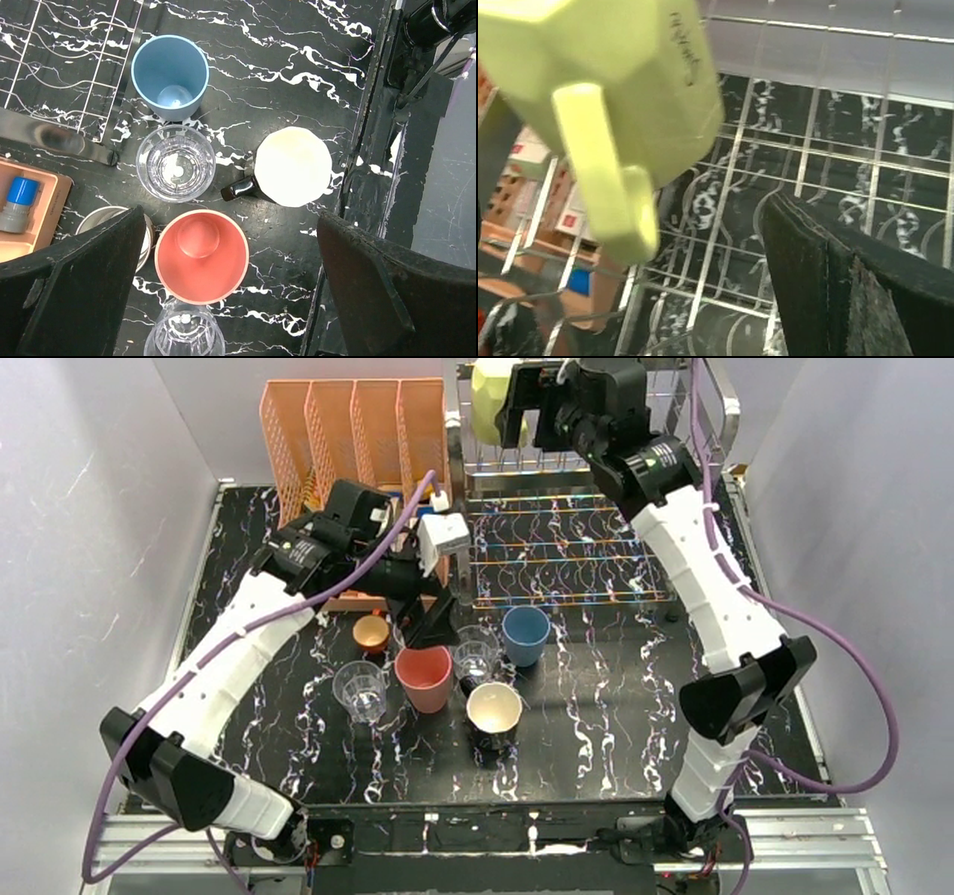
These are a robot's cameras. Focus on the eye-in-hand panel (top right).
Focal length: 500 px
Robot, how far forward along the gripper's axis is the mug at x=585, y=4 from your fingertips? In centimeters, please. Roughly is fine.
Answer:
Approximately 3 centimeters.
